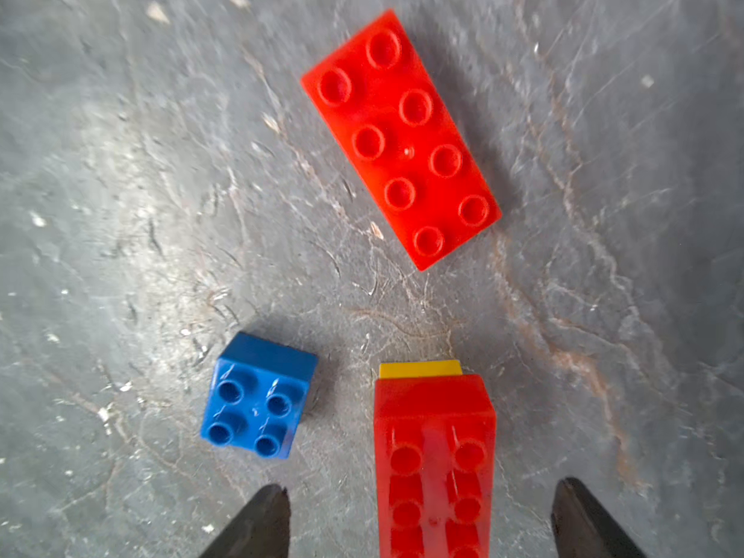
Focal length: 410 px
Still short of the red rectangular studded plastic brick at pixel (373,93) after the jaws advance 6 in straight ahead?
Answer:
No
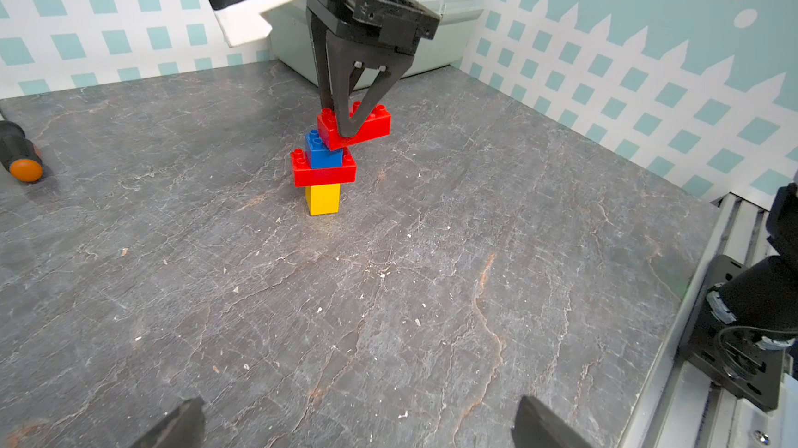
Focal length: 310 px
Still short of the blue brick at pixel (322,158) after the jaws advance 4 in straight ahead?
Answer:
Yes
